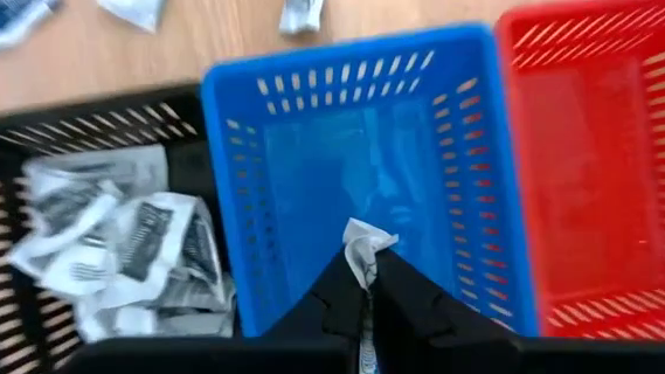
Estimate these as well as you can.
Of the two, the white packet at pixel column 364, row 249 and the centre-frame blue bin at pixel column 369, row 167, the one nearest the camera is the white packet.
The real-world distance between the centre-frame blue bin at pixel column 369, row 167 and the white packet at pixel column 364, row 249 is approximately 10 cm.
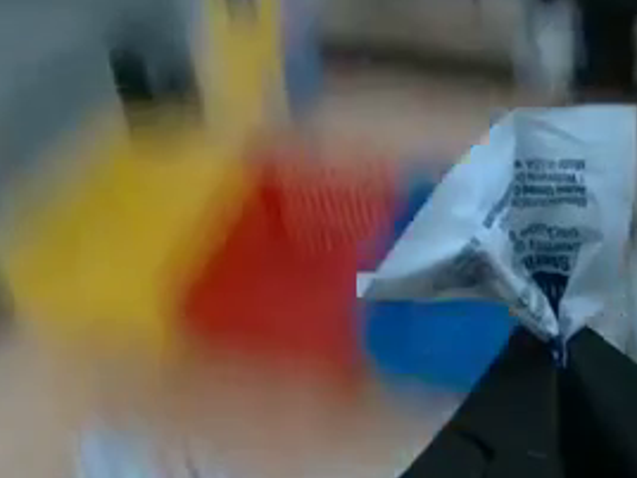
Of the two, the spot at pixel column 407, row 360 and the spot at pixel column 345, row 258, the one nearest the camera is the spot at pixel column 407, row 360.
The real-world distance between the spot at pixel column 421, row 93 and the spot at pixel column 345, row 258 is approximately 23 cm.
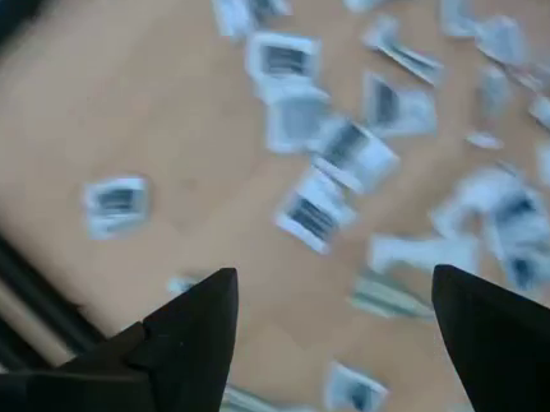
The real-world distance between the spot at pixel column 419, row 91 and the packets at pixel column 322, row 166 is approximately 9 cm.
